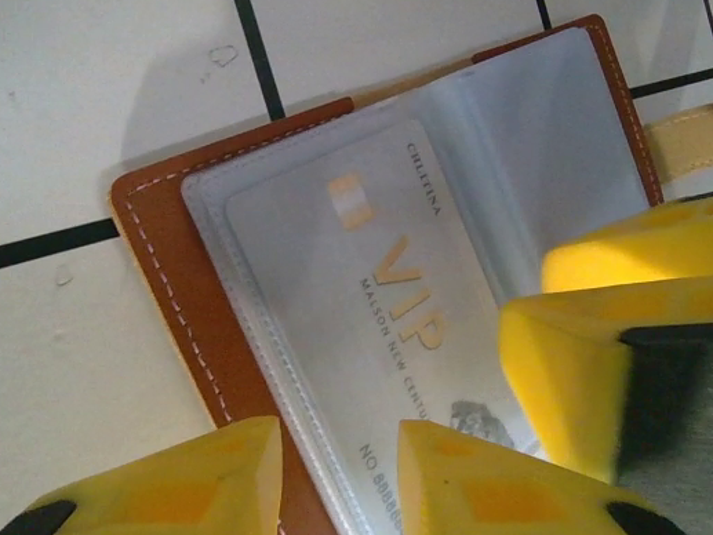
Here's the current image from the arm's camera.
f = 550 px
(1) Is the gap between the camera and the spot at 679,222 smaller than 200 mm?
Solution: Yes
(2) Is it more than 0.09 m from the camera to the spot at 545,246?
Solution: Yes
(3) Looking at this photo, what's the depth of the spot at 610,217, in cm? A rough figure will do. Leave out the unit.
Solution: 16
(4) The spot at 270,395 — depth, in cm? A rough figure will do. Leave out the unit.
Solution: 11
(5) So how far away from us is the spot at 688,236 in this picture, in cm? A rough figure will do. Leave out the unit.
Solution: 11
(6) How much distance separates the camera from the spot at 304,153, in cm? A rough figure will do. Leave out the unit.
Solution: 12
